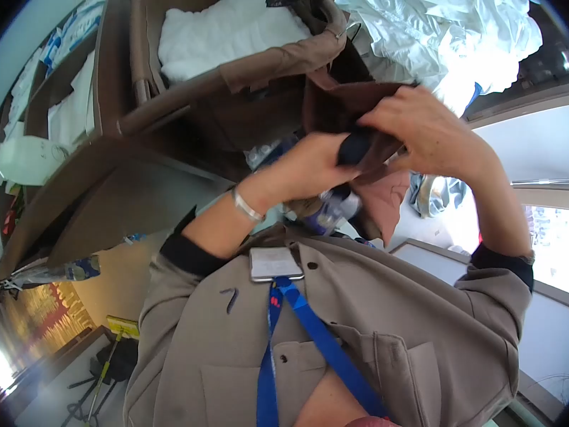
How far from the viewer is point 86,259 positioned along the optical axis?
2.330ft

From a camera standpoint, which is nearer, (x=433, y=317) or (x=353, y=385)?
(x=353, y=385)

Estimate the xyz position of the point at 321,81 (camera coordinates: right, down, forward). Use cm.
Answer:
(4.4, -15.9, 22.8)

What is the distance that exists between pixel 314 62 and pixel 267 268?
235mm

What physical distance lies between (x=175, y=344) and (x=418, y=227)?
1566 mm

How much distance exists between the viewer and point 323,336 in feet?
0.496

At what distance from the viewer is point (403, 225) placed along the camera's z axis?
131.9cm

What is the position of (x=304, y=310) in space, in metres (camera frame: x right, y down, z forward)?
(0.018, 0.084, 0.176)

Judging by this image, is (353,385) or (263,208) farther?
(263,208)

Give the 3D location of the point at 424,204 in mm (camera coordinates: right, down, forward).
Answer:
(914, -65, 1224)

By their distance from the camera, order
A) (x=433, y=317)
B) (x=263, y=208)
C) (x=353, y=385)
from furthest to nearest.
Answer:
(x=263, y=208), (x=433, y=317), (x=353, y=385)

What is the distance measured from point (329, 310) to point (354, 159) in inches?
6.14

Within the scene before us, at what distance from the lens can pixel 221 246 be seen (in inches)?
9.97

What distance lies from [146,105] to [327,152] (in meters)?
0.206

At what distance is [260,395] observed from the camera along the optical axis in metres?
0.114

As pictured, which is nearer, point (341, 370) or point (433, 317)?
point (341, 370)

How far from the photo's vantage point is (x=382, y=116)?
8.01 inches

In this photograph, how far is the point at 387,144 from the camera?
0.216 m

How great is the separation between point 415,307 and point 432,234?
1.497 m

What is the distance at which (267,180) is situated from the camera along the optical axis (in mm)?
242

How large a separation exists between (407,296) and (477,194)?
0.128 metres

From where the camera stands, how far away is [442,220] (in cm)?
130.7

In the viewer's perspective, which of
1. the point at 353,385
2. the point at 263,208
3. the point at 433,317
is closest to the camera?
the point at 353,385
